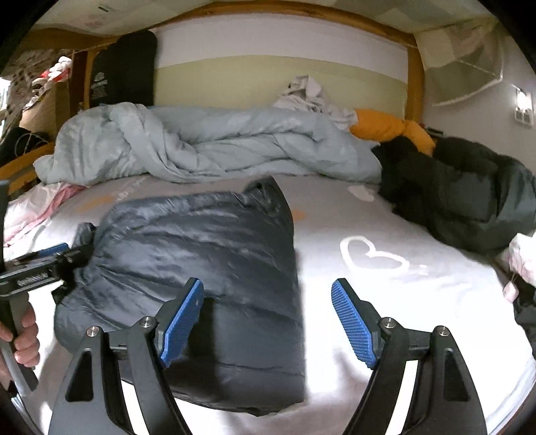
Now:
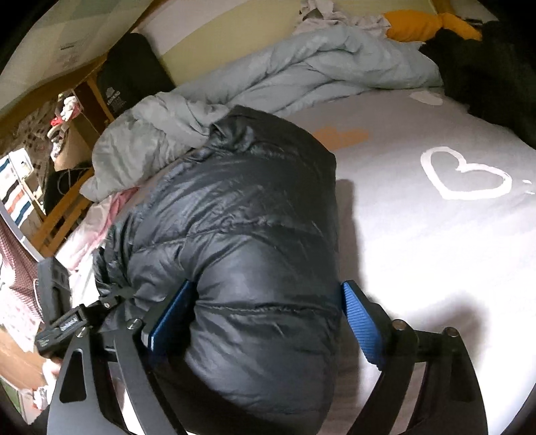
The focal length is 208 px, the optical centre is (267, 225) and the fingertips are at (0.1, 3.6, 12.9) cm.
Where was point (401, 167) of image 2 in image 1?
[326, 245]
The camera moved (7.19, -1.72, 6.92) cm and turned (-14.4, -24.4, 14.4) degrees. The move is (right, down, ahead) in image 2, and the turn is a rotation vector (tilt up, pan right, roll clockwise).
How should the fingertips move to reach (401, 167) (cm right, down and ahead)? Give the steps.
Match in image 1: (326, 245)
Lens distortion: too large to triangulate
Depth ≈ 21.9 cm
Right of the camera ≈ 17.3 cm
Down from the camera ≈ -7.6 cm
From the fingertips = (right, down, depth) − fingertips = (17.3, -7.6, 21.9) − (0.1, 3.6, 12.9) = (17.2, -11.2, 9.0) cm
Is that point where the fingertips would close? no
